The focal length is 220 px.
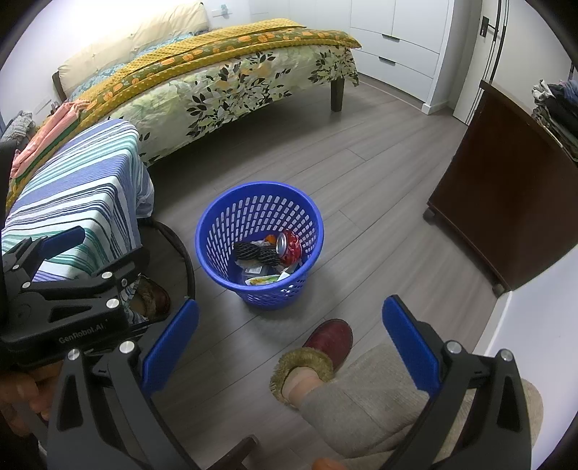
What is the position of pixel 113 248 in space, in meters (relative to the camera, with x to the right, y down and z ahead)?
(-0.246, 0.015, 0.241)

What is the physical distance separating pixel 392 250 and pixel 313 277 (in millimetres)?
282

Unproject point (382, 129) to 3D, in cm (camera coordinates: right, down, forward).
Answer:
(51.8, -59.9, 105.0)

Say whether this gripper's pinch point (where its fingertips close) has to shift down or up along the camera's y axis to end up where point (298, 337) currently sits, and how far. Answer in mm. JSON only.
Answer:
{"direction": "down", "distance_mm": 229}

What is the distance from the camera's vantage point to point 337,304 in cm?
59.3

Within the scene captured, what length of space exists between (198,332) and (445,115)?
2.073 metres

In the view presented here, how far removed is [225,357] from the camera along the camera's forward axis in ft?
1.726

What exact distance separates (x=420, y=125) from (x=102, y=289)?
5.208 ft

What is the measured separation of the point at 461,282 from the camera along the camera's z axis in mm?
594

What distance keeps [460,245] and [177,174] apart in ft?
4.008

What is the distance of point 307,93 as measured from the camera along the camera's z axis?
127.2cm

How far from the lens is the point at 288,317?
0.580 meters

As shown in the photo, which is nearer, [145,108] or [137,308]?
[137,308]

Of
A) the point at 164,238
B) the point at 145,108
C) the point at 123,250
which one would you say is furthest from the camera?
the point at 164,238

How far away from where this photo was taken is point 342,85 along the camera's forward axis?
1.009 meters

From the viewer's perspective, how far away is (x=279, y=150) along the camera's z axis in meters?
0.938

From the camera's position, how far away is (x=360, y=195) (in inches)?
31.23

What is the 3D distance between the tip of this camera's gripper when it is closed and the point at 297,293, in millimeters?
430

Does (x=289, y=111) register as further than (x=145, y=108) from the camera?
Yes

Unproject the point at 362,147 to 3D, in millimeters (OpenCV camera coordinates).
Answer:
(348, -428, 951)

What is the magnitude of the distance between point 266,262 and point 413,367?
1.743ft

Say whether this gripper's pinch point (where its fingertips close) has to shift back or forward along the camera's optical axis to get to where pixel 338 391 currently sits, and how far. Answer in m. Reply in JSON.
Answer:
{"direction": "forward", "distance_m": 0.115}

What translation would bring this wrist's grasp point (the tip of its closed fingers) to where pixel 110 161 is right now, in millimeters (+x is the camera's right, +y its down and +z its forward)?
(-285, -158, 122)

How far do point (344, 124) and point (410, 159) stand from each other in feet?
1.316

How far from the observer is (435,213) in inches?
26.36

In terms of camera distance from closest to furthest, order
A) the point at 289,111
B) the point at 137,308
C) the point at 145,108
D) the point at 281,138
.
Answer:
the point at 137,308 → the point at 145,108 → the point at 281,138 → the point at 289,111
